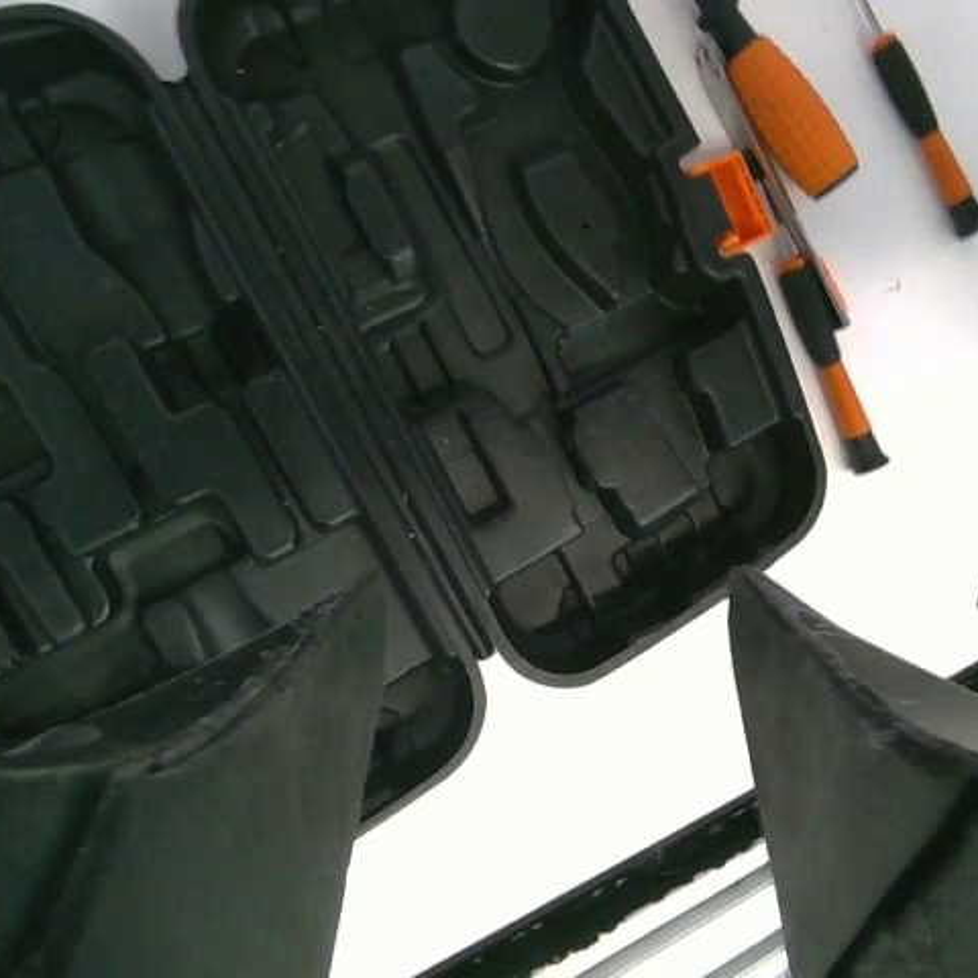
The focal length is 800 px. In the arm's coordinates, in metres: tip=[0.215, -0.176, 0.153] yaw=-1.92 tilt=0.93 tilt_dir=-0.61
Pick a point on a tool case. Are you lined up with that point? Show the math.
Tool case: pixel (306, 320)
Where the gripper would land, going straight down: (449, 553)
Error right in the picture: about -0.043 m
Error up in the picture: about 0.073 m
Picture right, in the arm's axes = (cos(yaw), sin(yaw)) = (cos(-1.92), sin(-1.92)) = (-0.342, -0.940)
Picture up, in the arm's axes = (-sin(yaw), cos(yaw)) = (0.940, -0.342)
Move = error right * picture right + error up * picture up = -0.043 * (-0.342, -0.940) + 0.073 * (0.940, -0.342) = (0.083, 0.015) m
Target = tip + move = (0.215, -0.176) + (0.083, 0.015) = (0.298, -0.161) m
Length of the move = sqrt(0.083^2 + 0.015^2) = 0.084 m
Lined up (within 0.02 m)? 0.084 >= 0.02, so no
